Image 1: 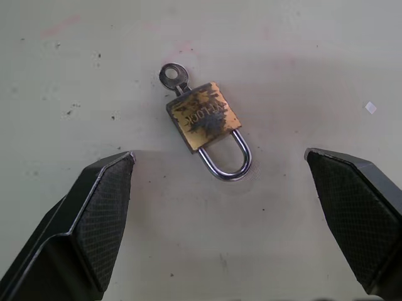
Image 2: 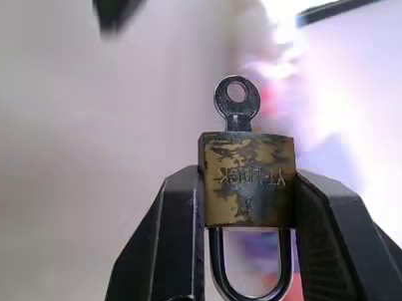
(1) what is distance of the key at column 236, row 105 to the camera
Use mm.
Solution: Approx. 117 millimetres
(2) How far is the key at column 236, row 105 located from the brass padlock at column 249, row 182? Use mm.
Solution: Approx. 30 millimetres
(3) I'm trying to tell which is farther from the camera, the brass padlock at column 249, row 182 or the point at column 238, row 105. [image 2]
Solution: The point at column 238, row 105
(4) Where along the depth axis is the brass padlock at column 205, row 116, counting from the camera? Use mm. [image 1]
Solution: Approx. 101 millimetres
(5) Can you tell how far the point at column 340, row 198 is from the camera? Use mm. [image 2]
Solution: Approx. 77 millimetres
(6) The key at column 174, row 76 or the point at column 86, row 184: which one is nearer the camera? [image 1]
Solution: The point at column 86, row 184
